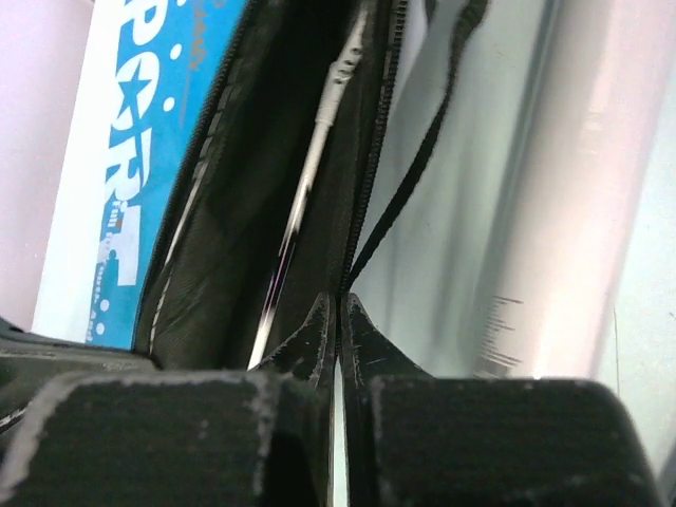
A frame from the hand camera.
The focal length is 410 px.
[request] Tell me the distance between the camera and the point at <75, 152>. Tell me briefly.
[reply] Roughly 23.0 inches.
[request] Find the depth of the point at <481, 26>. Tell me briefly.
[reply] 12.7 inches from the camera.
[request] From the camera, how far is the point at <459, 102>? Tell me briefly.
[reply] It's 12.7 inches away.
